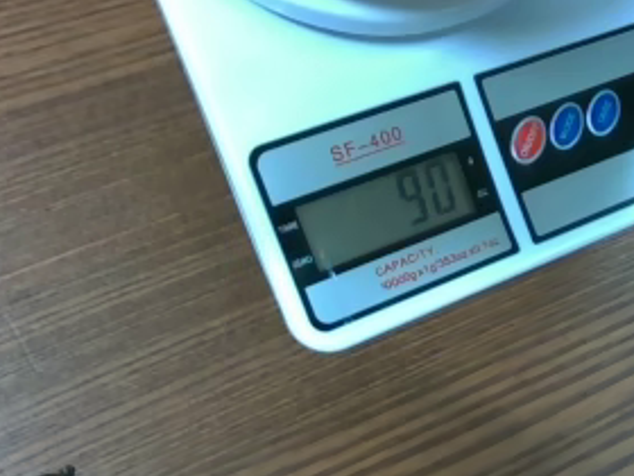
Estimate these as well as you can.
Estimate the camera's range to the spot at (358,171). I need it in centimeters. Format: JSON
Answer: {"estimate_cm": 21.6}
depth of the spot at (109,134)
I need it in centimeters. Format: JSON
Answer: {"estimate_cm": 23.1}
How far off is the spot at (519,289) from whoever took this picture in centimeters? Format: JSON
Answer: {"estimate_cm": 23.4}
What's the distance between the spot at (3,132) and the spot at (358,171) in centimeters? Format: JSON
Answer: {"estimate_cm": 10.2}
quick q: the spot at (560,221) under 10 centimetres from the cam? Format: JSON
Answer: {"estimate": false}
